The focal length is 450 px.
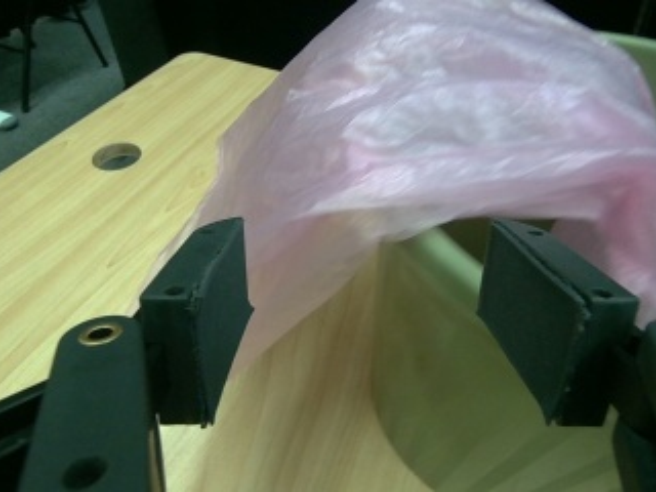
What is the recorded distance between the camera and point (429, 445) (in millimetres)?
231

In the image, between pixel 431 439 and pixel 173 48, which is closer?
pixel 431 439

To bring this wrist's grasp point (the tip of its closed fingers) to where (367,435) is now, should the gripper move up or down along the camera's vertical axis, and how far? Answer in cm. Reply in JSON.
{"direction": "down", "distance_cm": 11.3}

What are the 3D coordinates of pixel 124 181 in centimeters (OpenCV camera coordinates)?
(-20.1, -6.4, 43.6)

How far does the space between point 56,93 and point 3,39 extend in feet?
1.861

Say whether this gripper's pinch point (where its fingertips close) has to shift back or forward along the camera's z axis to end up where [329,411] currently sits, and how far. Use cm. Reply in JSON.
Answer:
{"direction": "forward", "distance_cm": 17.5}

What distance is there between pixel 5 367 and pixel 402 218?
1.029 feet

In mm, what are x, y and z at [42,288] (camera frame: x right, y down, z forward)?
(-223, 33, 344)

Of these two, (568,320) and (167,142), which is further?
(167,142)

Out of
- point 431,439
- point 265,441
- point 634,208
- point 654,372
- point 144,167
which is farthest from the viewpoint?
point 144,167

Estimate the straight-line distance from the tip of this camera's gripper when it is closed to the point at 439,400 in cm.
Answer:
11.7

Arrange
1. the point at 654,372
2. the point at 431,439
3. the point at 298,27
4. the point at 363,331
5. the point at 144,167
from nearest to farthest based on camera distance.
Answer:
the point at 654,372 → the point at 431,439 → the point at 363,331 → the point at 144,167 → the point at 298,27

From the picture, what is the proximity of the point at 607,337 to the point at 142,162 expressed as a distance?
0.464 m

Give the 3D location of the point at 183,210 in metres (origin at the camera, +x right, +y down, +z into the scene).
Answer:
(-0.134, -0.033, 0.412)

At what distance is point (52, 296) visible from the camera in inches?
13.38

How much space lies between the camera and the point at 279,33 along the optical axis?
1284 mm

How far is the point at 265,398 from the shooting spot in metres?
0.291

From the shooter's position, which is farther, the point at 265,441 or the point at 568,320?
the point at 265,441

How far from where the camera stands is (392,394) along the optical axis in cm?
24.5

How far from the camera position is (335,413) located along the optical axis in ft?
0.942

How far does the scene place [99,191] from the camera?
42.5 centimetres

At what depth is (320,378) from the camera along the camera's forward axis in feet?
0.994

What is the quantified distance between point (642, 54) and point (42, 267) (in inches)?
16.99

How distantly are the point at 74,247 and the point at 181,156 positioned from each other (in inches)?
5.74

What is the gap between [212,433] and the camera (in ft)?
0.903

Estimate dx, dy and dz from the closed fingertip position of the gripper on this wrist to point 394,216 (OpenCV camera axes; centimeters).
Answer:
(0.6, -1.4, 0.0)

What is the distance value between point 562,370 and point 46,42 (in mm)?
2543
